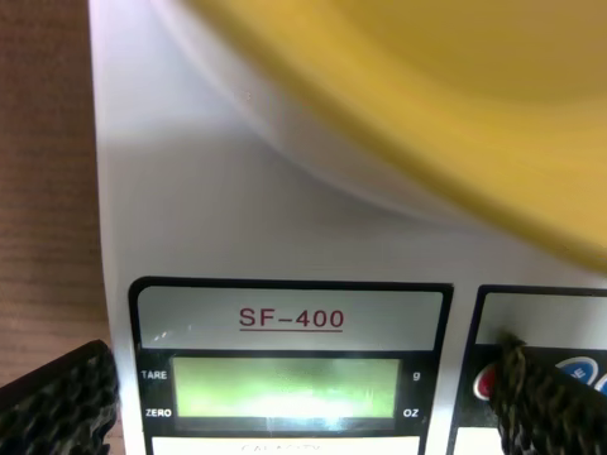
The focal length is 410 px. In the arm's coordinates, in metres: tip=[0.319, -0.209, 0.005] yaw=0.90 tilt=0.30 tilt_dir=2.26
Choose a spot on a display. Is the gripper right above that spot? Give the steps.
Display: at (335, 389)
Spot straight below the gripper: (311, 373)
Offset right in the picture: about 0.006 m
Offset up in the picture: about -0.003 m
Picture right, in the arm's axes = (cos(yaw), sin(yaw)) = (cos(0.90), sin(0.90)) = (0.622, 0.783)
Picture up, in the arm's axes = (-sin(yaw), cos(yaw)) = (-0.783, 0.622)
Move = offset right * picture right + offset up * picture up = 0.006 * (0.622, 0.783) + (-0.003) * (-0.783, 0.622) = (0.006, 0.003) m
Target = tip + move = (0.319, -0.209) + (0.006, 0.003) = (0.325, -0.206) m
Length of the move = sqrt(0.006^2 + 0.003^2) = 0.007 m
Lined up (within 0.02 m)? 0.007 < 0.02, so yes
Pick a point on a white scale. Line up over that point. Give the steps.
White scale: at (296, 296)
Spot straight below the gripper: (311, 373)
Offset right in the picture: about -0.003 m
Offset up in the picture: about 0.020 m
Picture right, in the arm's axes = (cos(yaw), sin(yaw)) = (cos(0.90), sin(0.90)) = (0.622, 0.783)
Picture up, in the arm's axes = (-sin(yaw), cos(yaw)) = (-0.783, 0.622)
Move = offset right * picture right + offset up * picture up = -0.003 * (0.622, 0.783) + 0.020 * (-0.783, 0.622) = (-0.018, 0.010) m
Target = tip + move = (0.319, -0.209) + (-0.018, 0.010) = (0.301, -0.199) m
Length of the move = sqrt((-0.018)^2 + 0.010^2) = 0.021 m
Lined up before moving (within 0.02 m)? 0.021 >= 0.02, so no
